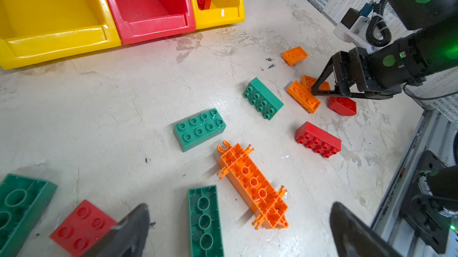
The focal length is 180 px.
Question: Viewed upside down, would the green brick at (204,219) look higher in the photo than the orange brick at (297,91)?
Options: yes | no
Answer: yes

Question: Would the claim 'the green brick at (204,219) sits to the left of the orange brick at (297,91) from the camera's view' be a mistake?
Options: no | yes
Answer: no

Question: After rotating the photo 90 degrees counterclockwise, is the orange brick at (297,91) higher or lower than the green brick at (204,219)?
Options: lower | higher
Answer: higher

